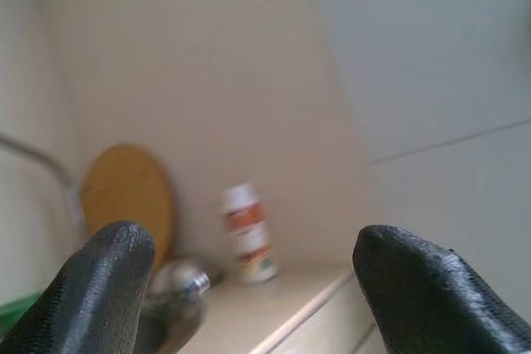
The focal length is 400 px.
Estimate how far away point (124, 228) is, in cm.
9.2
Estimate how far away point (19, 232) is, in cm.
75.6
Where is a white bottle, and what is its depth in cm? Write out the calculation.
Pixel: (247, 225)
Edge pixels: (231, 238), (267, 229)
Span in pixels = √((267 - 231)² + (238 - 229)²) = 37 px
True span ≈ 5.7 cm
Depth = focal length · true span / span in pixels = 400 · 5.7 / 37 = 61.6 cm
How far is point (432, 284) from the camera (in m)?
0.070
